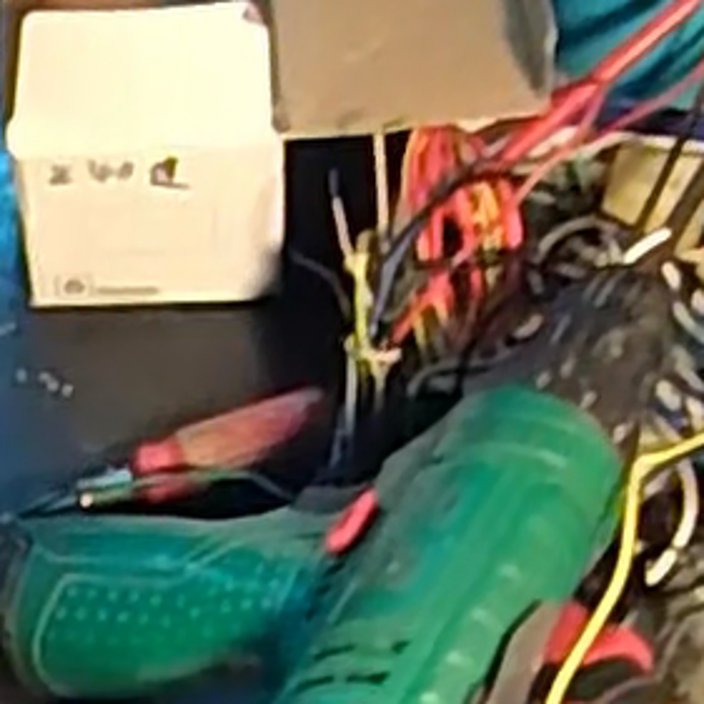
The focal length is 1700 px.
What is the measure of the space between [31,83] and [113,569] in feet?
0.503

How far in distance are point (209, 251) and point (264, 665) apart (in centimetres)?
18.1

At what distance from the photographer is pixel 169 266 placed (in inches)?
22.49

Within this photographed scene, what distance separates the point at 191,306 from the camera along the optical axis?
58.9 centimetres

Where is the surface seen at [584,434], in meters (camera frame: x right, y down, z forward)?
(0.060, 0.021, 0.432)

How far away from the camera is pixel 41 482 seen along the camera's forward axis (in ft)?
1.765

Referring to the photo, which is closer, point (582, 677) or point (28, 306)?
point (582, 677)

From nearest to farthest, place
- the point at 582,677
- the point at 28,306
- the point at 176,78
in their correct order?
the point at 582,677, the point at 176,78, the point at 28,306

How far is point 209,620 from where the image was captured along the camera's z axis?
1.406 feet

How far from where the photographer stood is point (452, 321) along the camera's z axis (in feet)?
1.763

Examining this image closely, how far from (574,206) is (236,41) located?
0.465 ft

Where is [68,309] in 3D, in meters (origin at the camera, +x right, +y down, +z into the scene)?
(-0.097, -0.015, 0.587)

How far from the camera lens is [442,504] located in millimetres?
412

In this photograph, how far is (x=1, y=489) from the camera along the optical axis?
1.771ft

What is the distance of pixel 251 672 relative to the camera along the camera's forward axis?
1.402 ft

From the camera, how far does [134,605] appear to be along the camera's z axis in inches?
17.21

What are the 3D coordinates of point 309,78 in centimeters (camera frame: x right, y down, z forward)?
(-1.4, -8.8, 54.7)

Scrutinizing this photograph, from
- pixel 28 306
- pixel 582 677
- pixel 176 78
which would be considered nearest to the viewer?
pixel 582 677

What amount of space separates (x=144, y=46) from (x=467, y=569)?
19.4 centimetres

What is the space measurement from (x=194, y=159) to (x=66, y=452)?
102mm

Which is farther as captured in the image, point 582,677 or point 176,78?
point 176,78

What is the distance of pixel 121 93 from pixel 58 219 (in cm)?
5.6
